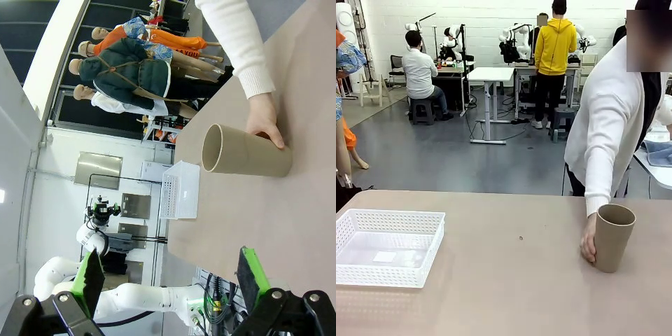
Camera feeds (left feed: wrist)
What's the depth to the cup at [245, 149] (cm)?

40.7 centimeters

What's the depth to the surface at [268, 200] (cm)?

50.3 centimeters

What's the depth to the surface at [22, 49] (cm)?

354.5 centimeters

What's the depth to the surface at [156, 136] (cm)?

367.7 centimeters

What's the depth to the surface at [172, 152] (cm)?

445.3 centimeters

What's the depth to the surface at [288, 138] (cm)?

46.2 centimeters

